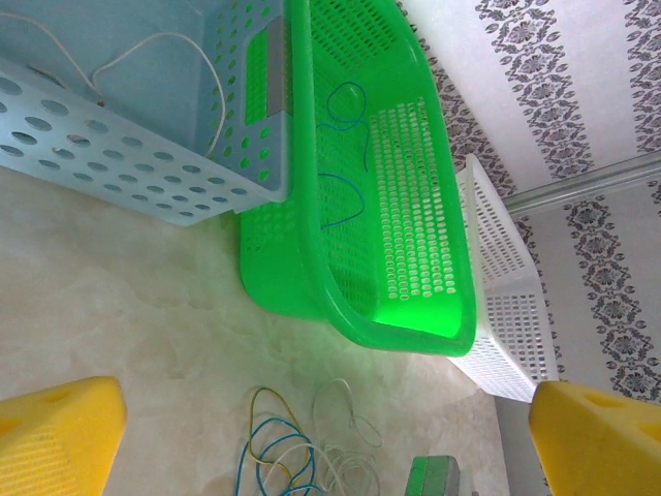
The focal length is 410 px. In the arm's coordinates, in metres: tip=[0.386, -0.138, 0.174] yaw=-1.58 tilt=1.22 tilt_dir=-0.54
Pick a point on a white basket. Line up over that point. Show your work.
White basket: at (510, 359)
Going straight down, the gripper lands at: (33, 427)
Error right in the image ≈ 0.390 m
Error up in the image ≈ 0.091 m
Image right, in the arm's axes = (cos(yaw), sin(yaw)) = (cos(-1.58), sin(-1.58)) = (-0.009, -1.000)
Image up, in the arm's axes = (-sin(yaw), cos(yaw)) = (1.000, -0.009)
Move = error right × image right + error up × image up = 0.390 × (-0.009, -1.000) + 0.091 × (1.000, -0.009) = (0.087, -0.391) m
Target = tip + move = (0.386, -0.138) + (0.087, -0.391) = (0.473, -0.529) m
Length of the move = √(0.087² + (-0.391)²) = 0.401 m
Already lined up (within 0.02 m)? 0.401 ≥ 0.02, so no
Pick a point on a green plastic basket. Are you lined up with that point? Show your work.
Green plastic basket: at (364, 253)
Going straight down, the gripper lands at: (33, 427)
Error right in the image ≈ 0.259 m
Error up in the image ≈ 0.191 m
Image right, in the arm's axes = (cos(yaw), sin(yaw)) = (cos(-1.58), sin(-1.58)) = (-0.009, -1.000)
Image up, in the arm's axes = (-sin(yaw), cos(yaw)) = (1.000, -0.009)
Move = error right × image right + error up × image up = 0.259 × (-0.009, -1.000) + 0.191 × (1.000, -0.009) = (0.189, -0.261) m
Target = tip + move = (0.386, -0.138) + (0.189, -0.261) = (0.575, -0.399) m
Length of the move = √(0.189² + (-0.261)²) = 0.322 m
Lined up (within 0.02 m)? 0.322 ≥ 0.02, so no
